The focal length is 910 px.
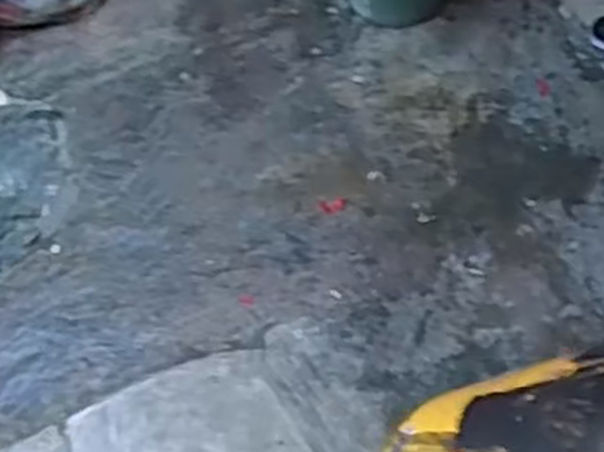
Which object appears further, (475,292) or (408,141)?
(408,141)

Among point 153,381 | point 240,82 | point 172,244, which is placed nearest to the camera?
point 153,381

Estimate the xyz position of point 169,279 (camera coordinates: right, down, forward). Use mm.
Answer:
(-224, 91, 1600)

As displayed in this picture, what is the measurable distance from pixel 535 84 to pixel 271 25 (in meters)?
0.56

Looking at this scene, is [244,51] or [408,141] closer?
[408,141]

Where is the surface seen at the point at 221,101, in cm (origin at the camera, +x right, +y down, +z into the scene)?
(-15.6, -24.7, 180.9)

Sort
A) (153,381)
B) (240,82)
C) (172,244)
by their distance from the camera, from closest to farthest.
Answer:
1. (153,381)
2. (172,244)
3. (240,82)

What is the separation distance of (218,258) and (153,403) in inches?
10.75

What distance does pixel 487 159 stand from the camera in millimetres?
1609

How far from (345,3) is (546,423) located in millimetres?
1678

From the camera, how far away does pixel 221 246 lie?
161.0cm

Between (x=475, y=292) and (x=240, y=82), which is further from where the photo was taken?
(x=240, y=82)

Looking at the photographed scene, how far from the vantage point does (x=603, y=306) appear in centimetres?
143.7

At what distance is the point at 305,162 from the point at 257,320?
1.029 feet

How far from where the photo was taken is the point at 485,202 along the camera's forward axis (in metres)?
1.57

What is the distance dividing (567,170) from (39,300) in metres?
0.95

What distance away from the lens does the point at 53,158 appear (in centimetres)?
178.9

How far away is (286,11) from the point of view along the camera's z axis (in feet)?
6.15

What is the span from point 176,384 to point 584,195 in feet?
2.47

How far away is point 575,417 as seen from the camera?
0.799 ft

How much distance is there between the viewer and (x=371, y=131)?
1.67m

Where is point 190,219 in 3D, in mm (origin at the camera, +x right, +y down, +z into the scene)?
(-195, -12, 1655)

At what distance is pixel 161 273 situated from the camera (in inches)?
63.47
